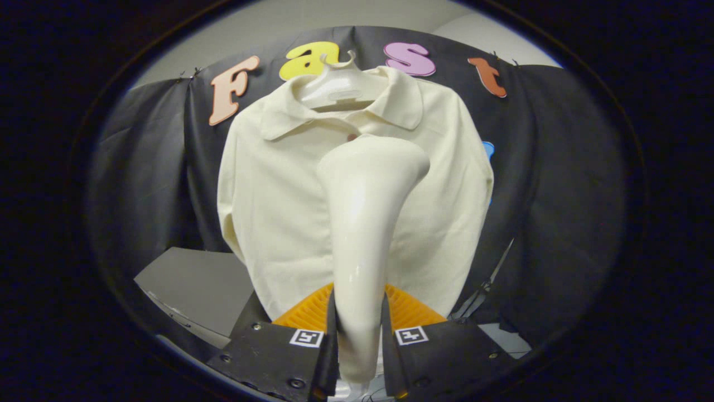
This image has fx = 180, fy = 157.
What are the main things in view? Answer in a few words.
Shirt, hanger, colourful letters, dark curtain, gripper, glossy white object

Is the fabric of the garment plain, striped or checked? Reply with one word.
Plain

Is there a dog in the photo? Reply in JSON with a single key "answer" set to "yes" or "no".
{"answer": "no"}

For this image, determine the depth of point (485, 258). Tell me briefly.
The camera sees point (485, 258) at a depth of 719 millimetres.

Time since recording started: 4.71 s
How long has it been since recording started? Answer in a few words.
4.71 s

